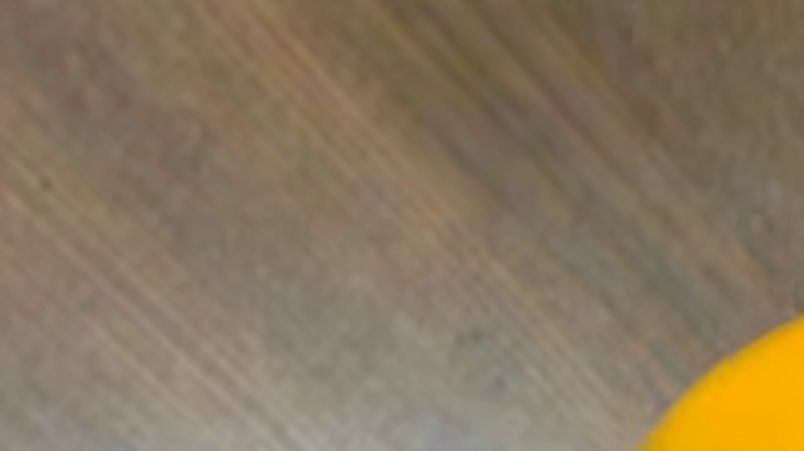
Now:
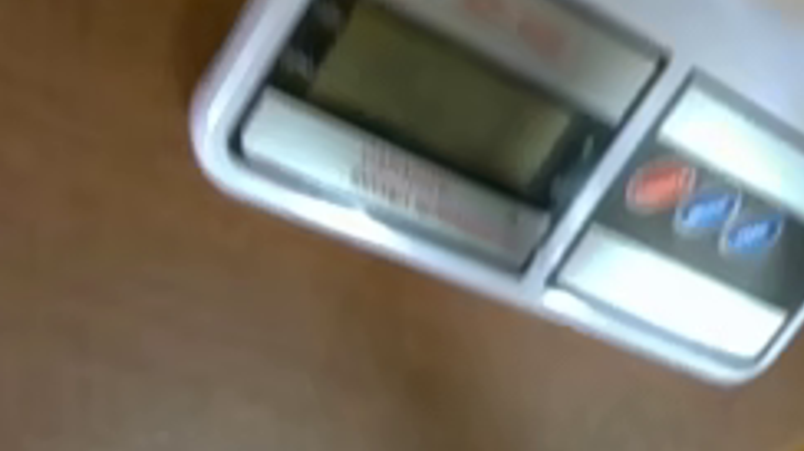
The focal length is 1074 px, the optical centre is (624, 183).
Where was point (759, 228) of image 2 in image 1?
out of view
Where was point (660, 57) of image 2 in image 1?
out of view
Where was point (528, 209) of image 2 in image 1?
out of view
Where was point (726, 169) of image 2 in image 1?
out of view
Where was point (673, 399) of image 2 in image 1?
out of view
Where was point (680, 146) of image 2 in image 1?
out of view
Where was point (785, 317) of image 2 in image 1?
out of view
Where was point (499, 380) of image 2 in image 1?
out of view
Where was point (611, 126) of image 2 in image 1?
out of view
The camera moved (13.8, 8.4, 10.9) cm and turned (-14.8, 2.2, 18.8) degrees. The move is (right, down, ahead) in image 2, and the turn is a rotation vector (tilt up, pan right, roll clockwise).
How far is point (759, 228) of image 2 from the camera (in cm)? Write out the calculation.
Same point in image 1: out of view, so can't triangulate
Depth by eye ~ 24.7 cm
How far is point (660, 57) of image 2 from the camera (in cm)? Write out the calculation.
Same point in image 1: out of view, so can't triangulate
Depth by eye ~ 21.5 cm
